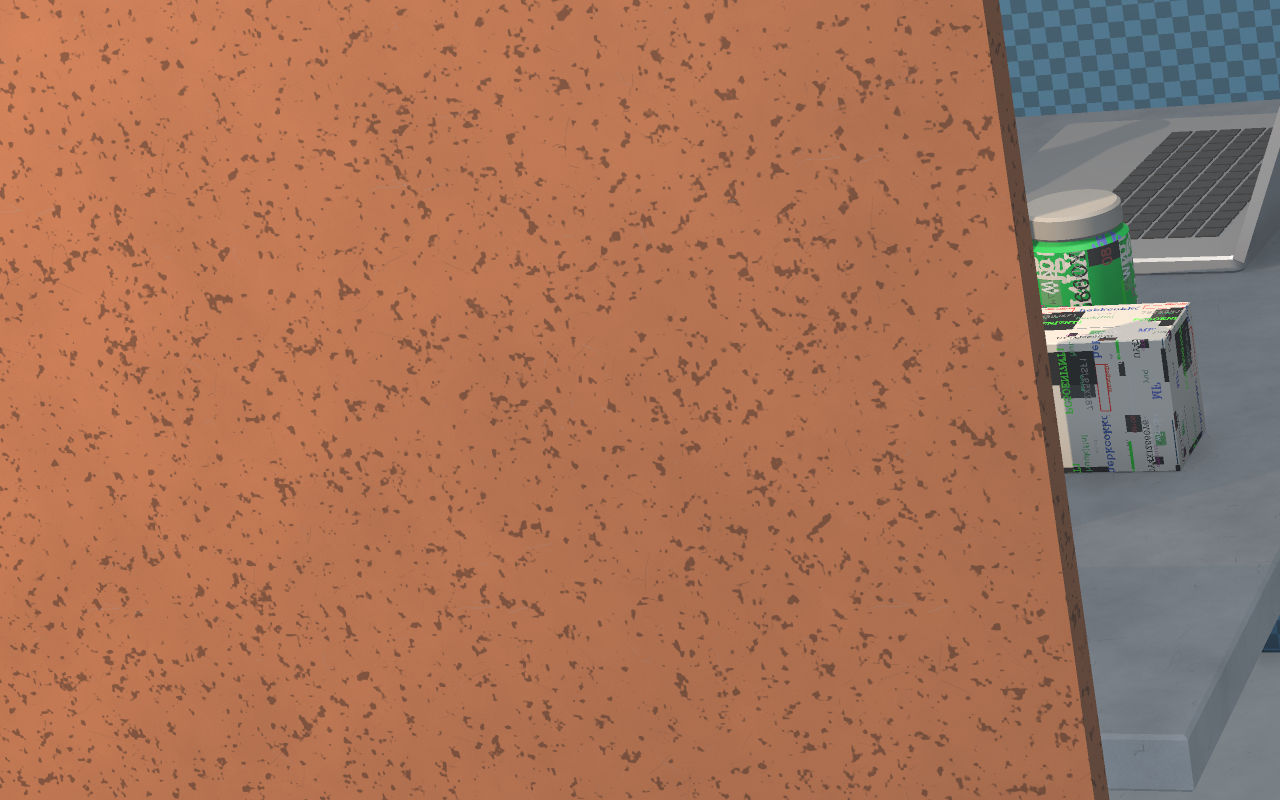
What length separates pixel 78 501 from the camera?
145.0 cm

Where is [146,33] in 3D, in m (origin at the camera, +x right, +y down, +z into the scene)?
(-0.208, -0.154, 1.348)

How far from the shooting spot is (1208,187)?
2.286 meters

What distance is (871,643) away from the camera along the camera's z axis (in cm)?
132.2

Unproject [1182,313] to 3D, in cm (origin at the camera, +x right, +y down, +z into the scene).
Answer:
(30.8, -4.9, 182.0)

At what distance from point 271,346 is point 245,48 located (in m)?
0.132

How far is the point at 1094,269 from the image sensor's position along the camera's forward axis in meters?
1.860

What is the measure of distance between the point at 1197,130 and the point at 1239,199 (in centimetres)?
20.5

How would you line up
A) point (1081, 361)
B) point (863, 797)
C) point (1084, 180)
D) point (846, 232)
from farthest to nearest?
point (1084, 180) → point (1081, 361) → point (863, 797) → point (846, 232)

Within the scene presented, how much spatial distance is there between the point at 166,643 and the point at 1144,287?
891 mm

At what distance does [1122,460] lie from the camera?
181.7 centimetres

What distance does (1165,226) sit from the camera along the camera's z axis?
7.260 ft

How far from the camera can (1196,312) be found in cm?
206.7

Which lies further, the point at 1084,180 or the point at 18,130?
the point at 1084,180

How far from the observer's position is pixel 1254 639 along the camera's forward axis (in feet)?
5.295

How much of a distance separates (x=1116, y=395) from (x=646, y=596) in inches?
20.83

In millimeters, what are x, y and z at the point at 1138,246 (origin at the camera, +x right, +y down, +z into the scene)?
(340, -105, 2183)

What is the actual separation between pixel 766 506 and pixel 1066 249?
59.0 cm

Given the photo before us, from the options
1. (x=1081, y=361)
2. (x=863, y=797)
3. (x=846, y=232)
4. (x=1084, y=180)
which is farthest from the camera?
(x=1084, y=180)

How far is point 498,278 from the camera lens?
1.326 m

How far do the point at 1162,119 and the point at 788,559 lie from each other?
124.6 centimetres
